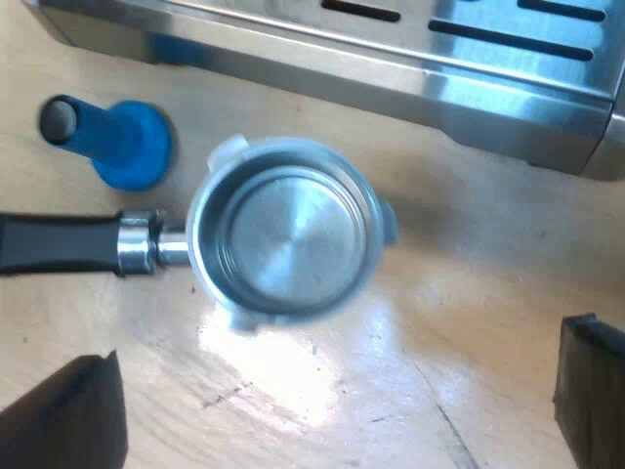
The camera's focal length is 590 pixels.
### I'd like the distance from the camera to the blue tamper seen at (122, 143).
Looks like 31.5 centimetres.

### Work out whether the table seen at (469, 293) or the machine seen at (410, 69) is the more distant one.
The table is the more distant one.

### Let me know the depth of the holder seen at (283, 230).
Maybe 21.6 centimetres.

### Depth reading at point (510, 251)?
About 29.4 centimetres.

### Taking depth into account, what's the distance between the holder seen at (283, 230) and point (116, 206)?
I get 17.4 centimetres.

